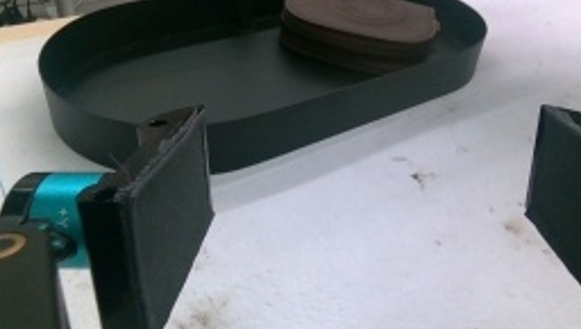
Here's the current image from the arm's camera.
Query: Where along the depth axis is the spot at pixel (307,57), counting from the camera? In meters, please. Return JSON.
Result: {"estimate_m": 0.344}
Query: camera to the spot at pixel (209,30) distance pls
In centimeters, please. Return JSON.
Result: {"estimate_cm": 35.8}
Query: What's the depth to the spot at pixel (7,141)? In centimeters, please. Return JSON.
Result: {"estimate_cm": 25.9}
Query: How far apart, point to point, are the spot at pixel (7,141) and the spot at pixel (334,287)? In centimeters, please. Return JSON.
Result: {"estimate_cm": 18.2}
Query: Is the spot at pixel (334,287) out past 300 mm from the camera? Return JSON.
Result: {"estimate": false}
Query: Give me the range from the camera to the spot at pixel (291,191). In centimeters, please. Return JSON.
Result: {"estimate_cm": 23.8}
